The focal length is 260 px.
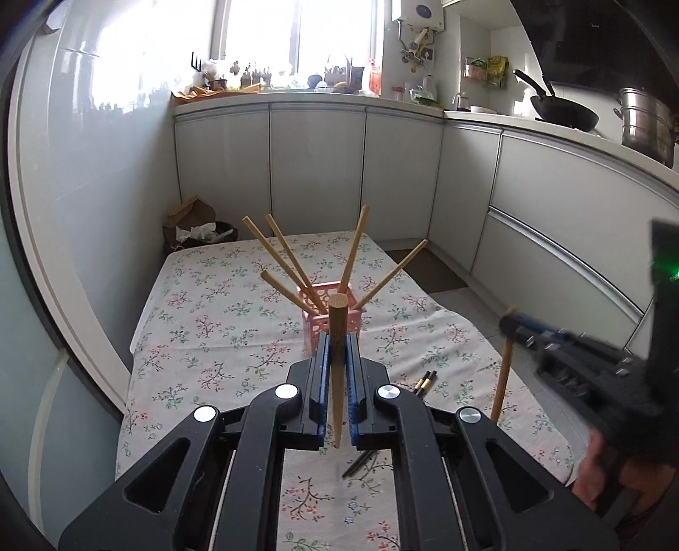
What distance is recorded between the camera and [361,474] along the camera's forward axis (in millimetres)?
225

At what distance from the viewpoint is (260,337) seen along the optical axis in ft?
1.322

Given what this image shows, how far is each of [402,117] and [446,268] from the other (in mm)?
755

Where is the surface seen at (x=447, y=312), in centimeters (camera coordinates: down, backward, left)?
(6.8, -48.5, -21.2)

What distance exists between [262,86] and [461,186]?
4.003 feet

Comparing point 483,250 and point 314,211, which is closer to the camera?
point 483,250

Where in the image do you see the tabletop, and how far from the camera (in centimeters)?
[203,340], 38.4 centimeters

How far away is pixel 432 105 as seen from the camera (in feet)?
3.847

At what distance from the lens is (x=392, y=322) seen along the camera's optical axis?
1.482 ft

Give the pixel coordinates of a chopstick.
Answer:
[338,360]

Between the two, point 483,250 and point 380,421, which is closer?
point 380,421

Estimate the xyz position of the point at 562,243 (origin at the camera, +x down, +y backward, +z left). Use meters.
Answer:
(-0.105, -0.576, -0.674)

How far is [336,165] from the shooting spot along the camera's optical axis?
3.353ft

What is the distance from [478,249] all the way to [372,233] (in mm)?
507

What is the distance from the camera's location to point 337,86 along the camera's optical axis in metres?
1.153

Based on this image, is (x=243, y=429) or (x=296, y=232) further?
(x=296, y=232)

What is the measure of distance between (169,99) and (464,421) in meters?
1.145

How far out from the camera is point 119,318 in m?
0.434

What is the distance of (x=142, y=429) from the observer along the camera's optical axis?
0.222 metres
